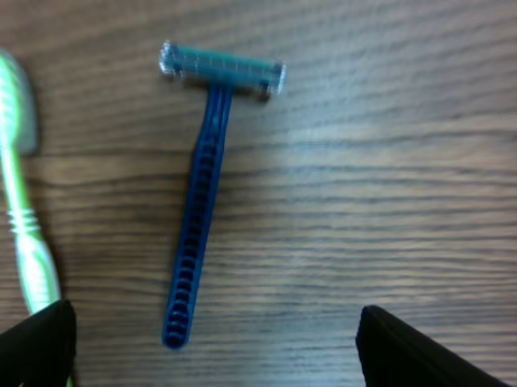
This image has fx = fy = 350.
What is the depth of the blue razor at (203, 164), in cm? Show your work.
Physical size ~ 11.2 cm
Edge pixels: (169, 347), (225, 54)
Size in pixels = sqrt((225 - 169)**2 + (347 - 54)**2) = 298 px
Depth = focal length * physical size / size in pixels = 350 * 11.2 / 298 = 13.2 cm
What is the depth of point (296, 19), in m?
0.132
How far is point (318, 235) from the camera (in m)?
0.139
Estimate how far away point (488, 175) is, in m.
0.133
